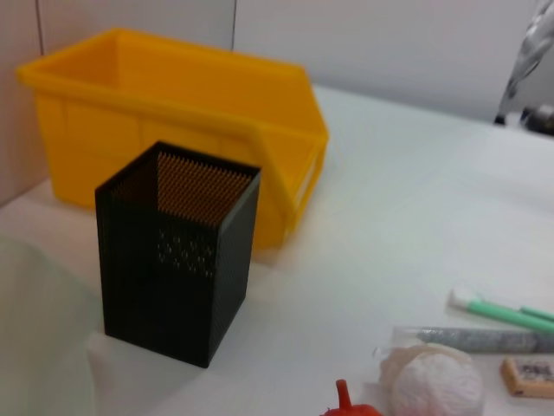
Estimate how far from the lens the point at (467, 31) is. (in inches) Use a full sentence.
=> The distance between the lens and the point at (467, 31) is 28.3 in.
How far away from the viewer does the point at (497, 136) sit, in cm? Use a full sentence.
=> The point at (497, 136) appears at a camera distance of 69.4 cm.
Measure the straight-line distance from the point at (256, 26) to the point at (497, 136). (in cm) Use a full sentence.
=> A straight line from the point at (256, 26) to the point at (497, 136) would be 38.2 cm long.
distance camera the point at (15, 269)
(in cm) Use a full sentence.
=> The point at (15, 269) appears at a camera distance of 31.5 cm.
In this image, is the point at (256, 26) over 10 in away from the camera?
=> Yes
